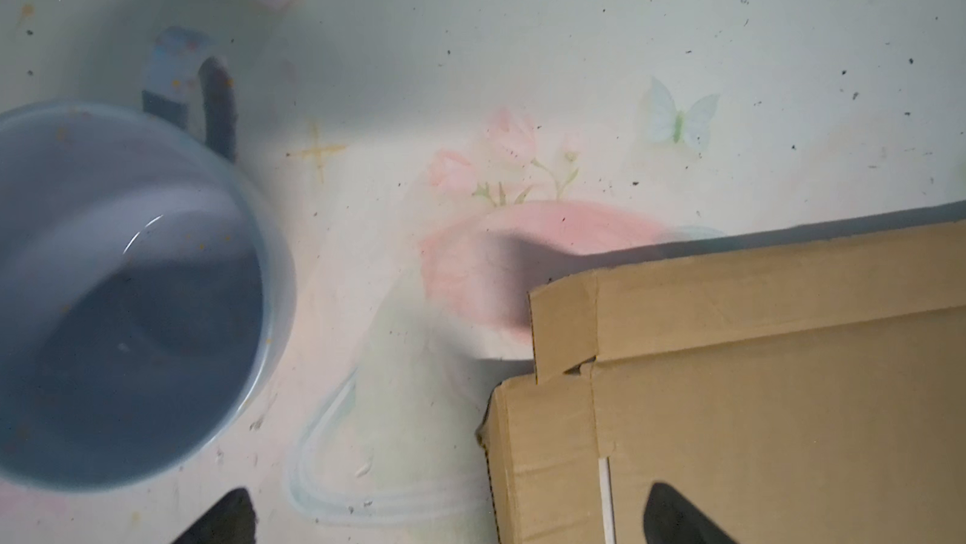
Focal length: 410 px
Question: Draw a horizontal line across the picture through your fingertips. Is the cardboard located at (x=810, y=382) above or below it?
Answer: Above

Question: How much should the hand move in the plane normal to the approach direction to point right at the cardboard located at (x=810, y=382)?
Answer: Right by 21.0 centimetres; down by 7.6 centimetres

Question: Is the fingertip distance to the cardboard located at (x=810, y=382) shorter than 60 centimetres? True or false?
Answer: True

